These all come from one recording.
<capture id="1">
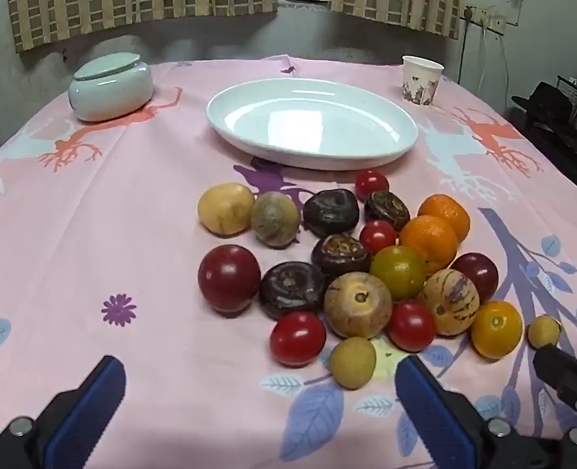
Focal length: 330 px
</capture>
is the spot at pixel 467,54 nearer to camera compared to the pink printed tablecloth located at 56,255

Nope

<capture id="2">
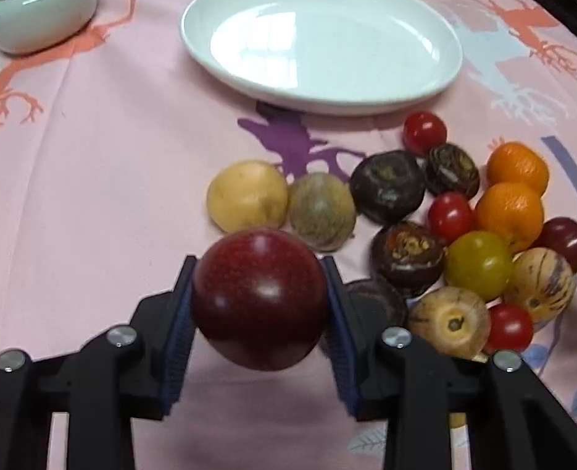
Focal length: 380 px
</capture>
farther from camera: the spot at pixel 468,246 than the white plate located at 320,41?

Nope

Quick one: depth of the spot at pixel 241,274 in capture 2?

9.4 cm

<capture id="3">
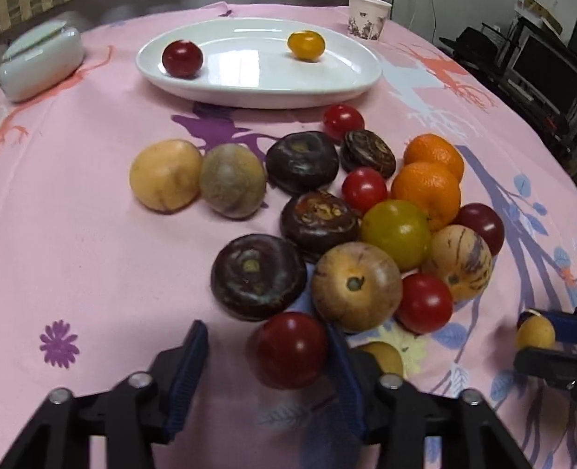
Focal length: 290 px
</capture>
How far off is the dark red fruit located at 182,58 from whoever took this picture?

21.5 cm

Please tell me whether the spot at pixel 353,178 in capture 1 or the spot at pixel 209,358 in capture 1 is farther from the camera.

The spot at pixel 353,178 in capture 1

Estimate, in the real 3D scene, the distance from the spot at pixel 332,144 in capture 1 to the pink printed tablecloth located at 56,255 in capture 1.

30.7 cm

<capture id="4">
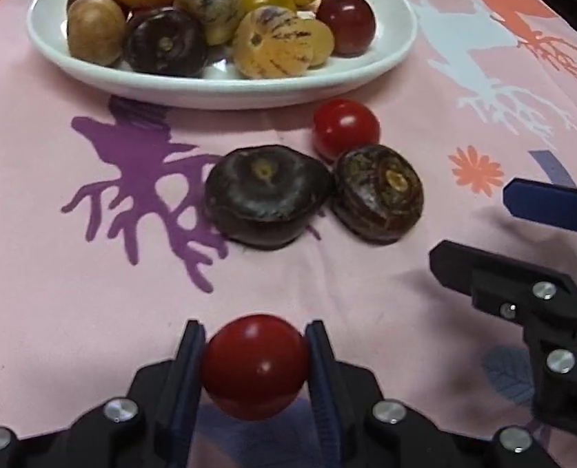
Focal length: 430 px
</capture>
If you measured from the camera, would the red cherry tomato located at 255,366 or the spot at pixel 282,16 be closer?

The red cherry tomato located at 255,366

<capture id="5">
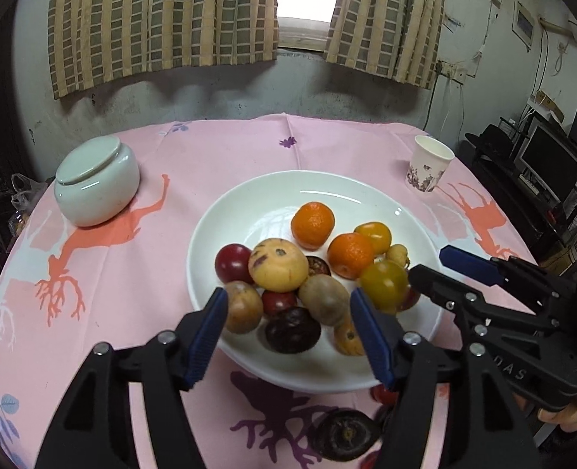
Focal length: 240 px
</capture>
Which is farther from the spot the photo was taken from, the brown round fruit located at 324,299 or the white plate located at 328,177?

The white plate

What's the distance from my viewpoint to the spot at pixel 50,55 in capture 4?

17.2 cm

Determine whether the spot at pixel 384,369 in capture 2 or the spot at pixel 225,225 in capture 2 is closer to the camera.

The spot at pixel 384,369 in capture 2

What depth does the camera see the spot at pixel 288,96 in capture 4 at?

18.6 cm

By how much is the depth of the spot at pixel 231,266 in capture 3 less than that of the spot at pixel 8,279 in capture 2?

5.5 cm

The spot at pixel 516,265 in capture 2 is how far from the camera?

18.2 cm

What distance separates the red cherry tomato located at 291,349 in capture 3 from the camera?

10.2 cm

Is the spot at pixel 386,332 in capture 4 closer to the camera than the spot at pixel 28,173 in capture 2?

Yep

